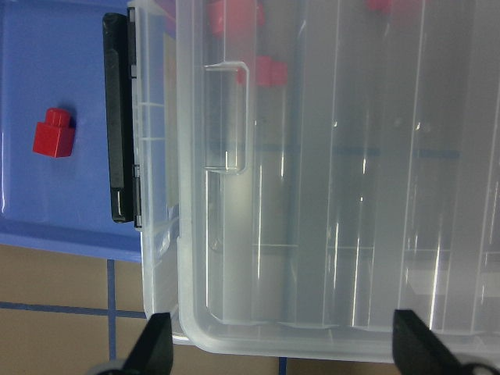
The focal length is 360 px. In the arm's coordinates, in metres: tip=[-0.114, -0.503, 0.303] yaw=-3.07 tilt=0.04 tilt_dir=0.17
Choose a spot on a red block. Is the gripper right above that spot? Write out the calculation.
Red block: at (55, 136)
Where the gripper would land: (273, 205)
Offset right in the image ≈ -0.262 m
Offset up in the image ≈ 0.093 m
Image right, in the arm's axes = (cos(yaw), sin(yaw)) = (cos(-3.07), sin(-3.07)) = (-0.997, -0.072)
Image up, in the arm's axes = (-sin(yaw), cos(yaw)) = (0.072, -0.997)
Move = offset right × image right + offset up × image up = -0.262 × (-0.997, -0.072) + 0.093 × (0.072, -0.997) = (0.268, -0.074) m
Target = tip + move = (-0.114, -0.503) + (0.268, -0.074) = (0.154, -0.577) m
Length of the move = √(0.268² + (-0.074)²) = 0.278 m
Lined up (within 0.02 m)? 0.278 ≥ 0.02, so no
